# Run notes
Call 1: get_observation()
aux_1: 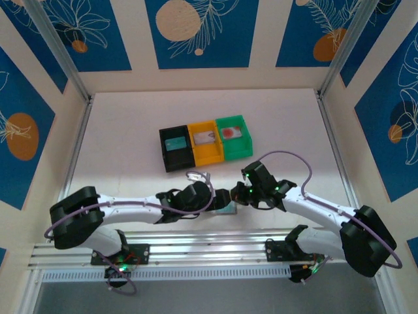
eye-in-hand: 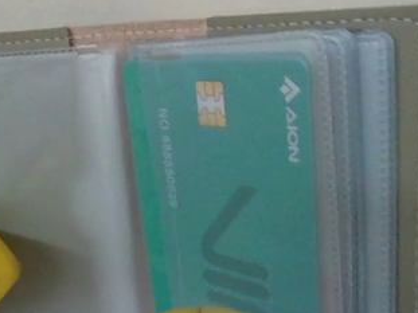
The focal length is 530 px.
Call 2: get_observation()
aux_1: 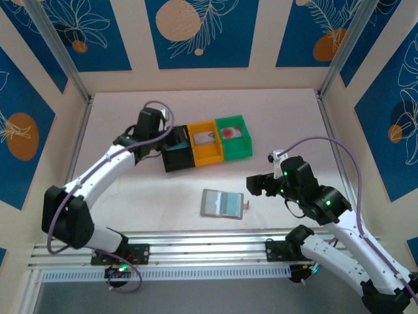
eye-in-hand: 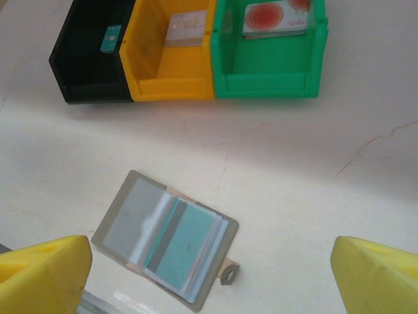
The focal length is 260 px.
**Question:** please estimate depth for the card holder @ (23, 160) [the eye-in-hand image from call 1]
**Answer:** It's 158 mm away.

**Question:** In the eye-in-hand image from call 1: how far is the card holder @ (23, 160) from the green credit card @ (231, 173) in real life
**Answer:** I'd say 68 mm.

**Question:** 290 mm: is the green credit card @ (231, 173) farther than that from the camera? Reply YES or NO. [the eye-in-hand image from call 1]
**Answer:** NO

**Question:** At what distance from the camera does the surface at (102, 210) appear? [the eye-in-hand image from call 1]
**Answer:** 159 mm from the camera.

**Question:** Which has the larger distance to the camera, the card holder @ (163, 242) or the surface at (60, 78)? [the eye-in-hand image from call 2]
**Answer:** Farther: the surface at (60, 78)

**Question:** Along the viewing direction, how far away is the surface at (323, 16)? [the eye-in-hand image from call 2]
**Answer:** Somewhere near 264 mm.

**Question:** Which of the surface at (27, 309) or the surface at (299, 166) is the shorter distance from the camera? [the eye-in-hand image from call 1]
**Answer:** It's the surface at (299, 166).

